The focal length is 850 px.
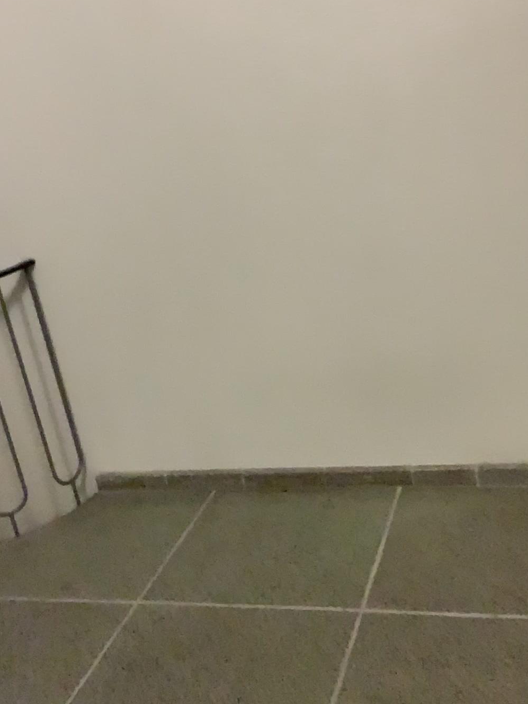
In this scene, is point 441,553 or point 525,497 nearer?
point 441,553

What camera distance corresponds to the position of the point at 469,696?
6.33ft

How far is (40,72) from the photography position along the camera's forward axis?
271 centimetres

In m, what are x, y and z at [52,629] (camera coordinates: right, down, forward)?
(-0.60, 0.79, 2.48)

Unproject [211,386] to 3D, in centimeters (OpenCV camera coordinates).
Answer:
(-18, 12, 296)

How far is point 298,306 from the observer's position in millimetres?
2742

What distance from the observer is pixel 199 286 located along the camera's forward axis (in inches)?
112

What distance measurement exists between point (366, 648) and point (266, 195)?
1.34 meters

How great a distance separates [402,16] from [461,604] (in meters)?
1.58

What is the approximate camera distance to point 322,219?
2.60 m

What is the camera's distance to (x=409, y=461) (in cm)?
282

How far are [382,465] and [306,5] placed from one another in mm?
1469

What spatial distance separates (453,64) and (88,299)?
1460 mm

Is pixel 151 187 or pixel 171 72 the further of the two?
pixel 151 187

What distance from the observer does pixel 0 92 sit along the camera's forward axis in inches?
110

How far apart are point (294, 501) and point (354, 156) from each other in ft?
3.78

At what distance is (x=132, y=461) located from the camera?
319 cm

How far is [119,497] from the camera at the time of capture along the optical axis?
3.17 metres

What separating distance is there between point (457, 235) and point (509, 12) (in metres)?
0.62

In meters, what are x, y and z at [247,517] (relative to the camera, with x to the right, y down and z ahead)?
(-0.06, 0.54, 2.83)
